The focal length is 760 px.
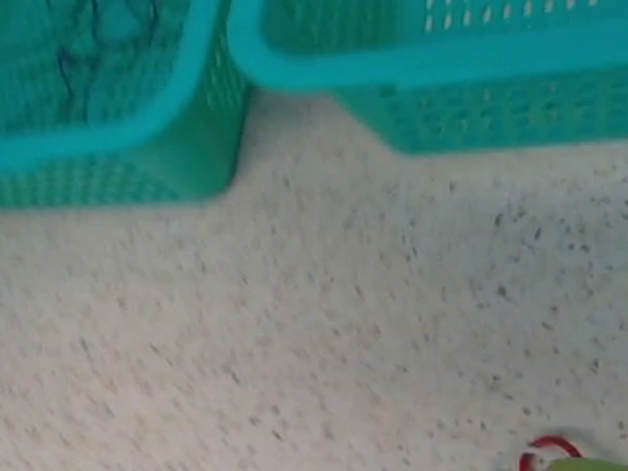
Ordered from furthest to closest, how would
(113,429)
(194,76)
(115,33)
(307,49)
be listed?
(115,33) > (113,429) > (307,49) > (194,76)

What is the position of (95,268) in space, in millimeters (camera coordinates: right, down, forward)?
(-110, 17, 374)

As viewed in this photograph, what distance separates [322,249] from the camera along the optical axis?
1.117 ft

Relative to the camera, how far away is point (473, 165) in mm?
337

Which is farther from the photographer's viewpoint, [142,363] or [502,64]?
[142,363]

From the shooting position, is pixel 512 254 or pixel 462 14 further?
pixel 462 14

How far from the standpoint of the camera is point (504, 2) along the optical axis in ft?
1.212

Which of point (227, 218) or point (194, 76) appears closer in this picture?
point (194, 76)

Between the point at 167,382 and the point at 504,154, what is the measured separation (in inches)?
6.90

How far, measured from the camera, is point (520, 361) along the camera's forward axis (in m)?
0.294

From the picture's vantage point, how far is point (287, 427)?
0.307 metres

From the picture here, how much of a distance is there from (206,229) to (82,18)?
0.638ft

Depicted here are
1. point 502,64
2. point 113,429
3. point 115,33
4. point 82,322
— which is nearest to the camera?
point 502,64

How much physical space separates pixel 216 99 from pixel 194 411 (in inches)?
5.28

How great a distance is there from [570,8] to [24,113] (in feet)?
0.990

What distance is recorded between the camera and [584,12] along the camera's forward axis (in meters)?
0.353

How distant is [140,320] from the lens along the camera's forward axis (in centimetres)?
35.0

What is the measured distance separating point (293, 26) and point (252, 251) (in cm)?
10.7

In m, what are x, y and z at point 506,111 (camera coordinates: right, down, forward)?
(0.069, -0.046, 0.290)

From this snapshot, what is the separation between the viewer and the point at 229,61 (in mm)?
344

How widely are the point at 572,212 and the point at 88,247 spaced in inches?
8.94

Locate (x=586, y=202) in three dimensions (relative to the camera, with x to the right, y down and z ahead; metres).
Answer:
(0.105, -0.013, 0.315)

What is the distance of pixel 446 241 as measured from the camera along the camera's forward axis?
1.066 ft
